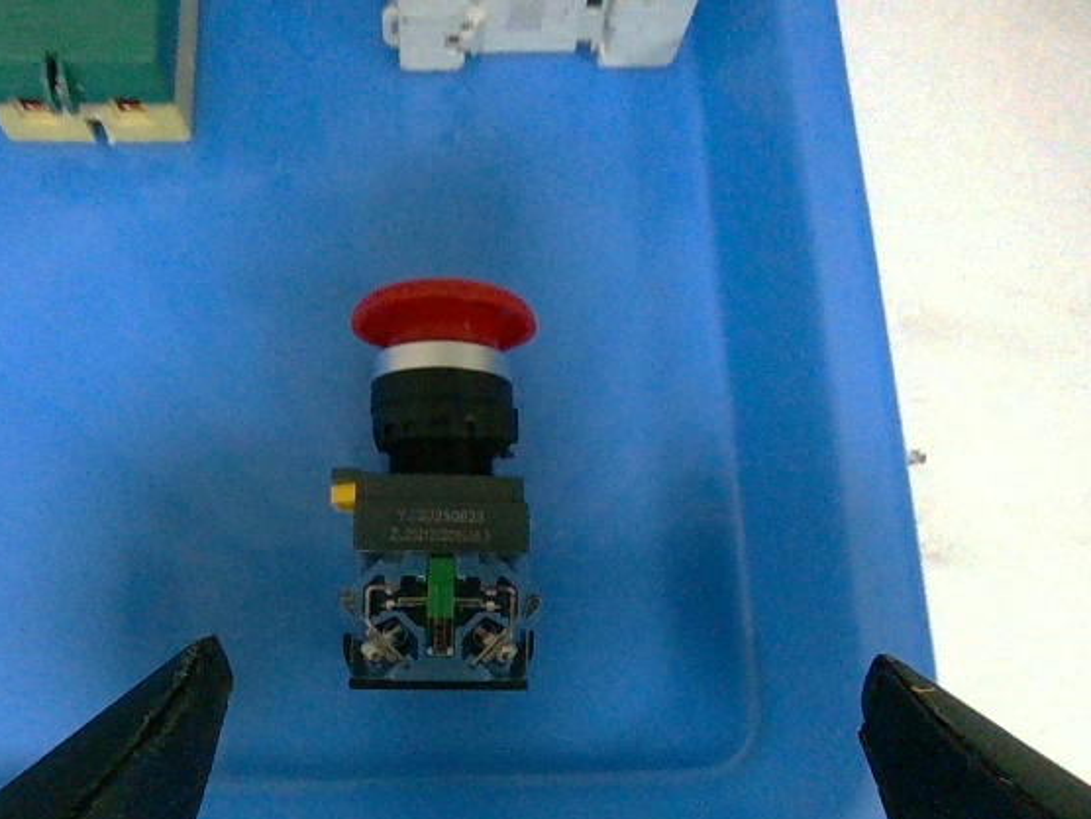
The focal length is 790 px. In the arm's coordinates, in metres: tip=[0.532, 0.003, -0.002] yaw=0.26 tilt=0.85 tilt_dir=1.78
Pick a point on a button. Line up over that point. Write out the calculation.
Button: at (434, 511)
Where the gripper would land: (496, 673)
Offset right in the picture ~ -0.012 m
Offset up in the picture ~ 0.028 m
Picture right, in the arm's axes = (cos(yaw), sin(yaw)) = (cos(0.26), sin(0.26)) = (0.966, 0.257)
Picture up, in the arm's axes = (-sin(yaw), cos(yaw)) = (-0.257, 0.966)
Move = offset right * picture right + offset up * picture up = -0.012 * (0.966, 0.257) + 0.028 * (-0.257, 0.966) = (-0.019, 0.024) m
Target = tip + move = (0.532, 0.003) + (-0.019, 0.024) = (0.513, 0.027) m
Distance to move = sqrt((-0.019)**2 + 0.024**2) = 0.031 m
Already lined up (within 0.02 m)? 0.031 >= 0.02, so no
